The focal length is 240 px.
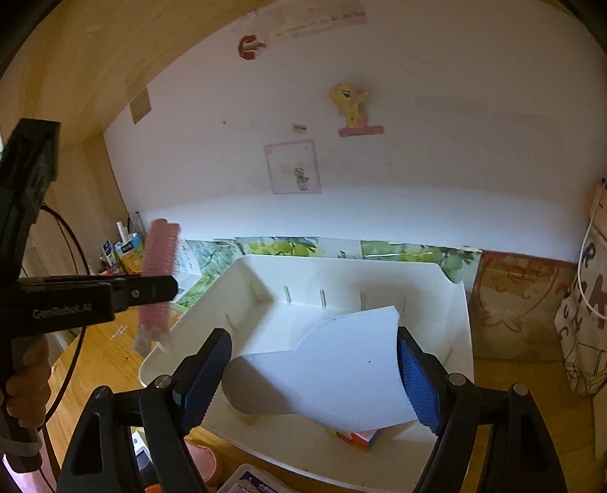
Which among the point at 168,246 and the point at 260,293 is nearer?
the point at 168,246

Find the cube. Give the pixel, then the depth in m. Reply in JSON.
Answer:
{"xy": [357, 436], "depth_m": 0.149}

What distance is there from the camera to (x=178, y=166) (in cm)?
38.0

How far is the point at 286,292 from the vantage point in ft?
1.200

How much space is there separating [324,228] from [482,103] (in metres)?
0.250

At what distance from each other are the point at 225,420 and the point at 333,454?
0.422 ft

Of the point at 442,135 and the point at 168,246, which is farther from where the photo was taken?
the point at 442,135

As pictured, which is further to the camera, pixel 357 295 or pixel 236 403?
pixel 357 295

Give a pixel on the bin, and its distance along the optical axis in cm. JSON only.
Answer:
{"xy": [461, 322], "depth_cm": 19.1}

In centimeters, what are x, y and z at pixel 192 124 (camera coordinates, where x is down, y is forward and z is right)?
(-19.7, 32.3, -17.6)

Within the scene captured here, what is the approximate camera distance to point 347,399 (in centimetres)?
8.6

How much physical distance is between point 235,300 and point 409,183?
0.937 ft

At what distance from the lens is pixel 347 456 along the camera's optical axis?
0.160m

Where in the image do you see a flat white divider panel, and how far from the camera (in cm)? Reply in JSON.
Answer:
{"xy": [327, 371], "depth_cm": 9.2}

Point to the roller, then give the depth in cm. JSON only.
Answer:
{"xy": [161, 251], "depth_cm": 15.8}

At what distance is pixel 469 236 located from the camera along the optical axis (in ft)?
0.773

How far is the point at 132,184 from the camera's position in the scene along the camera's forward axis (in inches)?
18.84

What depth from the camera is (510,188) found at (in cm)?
18.7

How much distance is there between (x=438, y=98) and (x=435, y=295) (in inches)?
9.06

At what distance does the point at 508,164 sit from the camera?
0.581 feet

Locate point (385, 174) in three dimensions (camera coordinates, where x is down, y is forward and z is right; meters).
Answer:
(-0.081, 0.251, 0.090)
